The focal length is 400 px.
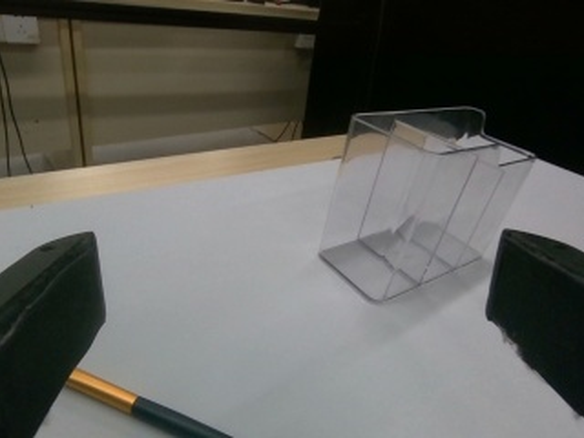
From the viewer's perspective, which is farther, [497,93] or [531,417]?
[497,93]

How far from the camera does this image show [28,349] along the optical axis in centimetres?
5.7

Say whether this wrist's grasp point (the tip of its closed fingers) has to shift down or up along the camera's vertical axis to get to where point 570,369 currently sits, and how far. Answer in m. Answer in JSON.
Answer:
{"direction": "down", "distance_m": 0.019}

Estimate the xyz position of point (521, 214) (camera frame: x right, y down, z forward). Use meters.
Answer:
(0.221, -0.004, 0.404)

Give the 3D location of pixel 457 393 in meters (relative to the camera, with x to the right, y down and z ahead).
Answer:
(0.082, 0.087, 0.205)

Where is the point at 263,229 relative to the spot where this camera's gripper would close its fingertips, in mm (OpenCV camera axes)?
(-21, 0, 187)

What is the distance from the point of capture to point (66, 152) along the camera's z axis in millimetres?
1307

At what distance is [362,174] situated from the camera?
0.23 metres

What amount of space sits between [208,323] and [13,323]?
0.16m

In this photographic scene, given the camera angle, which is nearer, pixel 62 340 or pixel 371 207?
pixel 62 340

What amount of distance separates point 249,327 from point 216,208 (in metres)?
0.12

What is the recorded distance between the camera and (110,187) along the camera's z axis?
0.35 metres

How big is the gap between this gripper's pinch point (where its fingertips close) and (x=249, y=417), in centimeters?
9.9

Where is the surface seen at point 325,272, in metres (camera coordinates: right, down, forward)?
(0.022, 0.036, 0.268)

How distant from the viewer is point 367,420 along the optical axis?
18.2 cm

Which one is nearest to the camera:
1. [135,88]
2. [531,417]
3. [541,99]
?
[531,417]

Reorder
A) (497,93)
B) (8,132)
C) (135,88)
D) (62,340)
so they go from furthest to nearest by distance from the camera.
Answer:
(135,88) > (8,132) > (497,93) > (62,340)

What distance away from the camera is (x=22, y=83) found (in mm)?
1103

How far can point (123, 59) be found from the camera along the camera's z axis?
4.178ft

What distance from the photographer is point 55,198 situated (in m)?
0.32

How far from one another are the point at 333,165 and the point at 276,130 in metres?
1.48

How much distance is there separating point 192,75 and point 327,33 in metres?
0.52

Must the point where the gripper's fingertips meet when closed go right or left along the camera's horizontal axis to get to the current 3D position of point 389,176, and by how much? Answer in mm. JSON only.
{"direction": "right", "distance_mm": 53}

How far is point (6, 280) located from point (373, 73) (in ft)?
4.34

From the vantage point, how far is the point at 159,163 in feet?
1.36

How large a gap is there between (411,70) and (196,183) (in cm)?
98.9

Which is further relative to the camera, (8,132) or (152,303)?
(8,132)
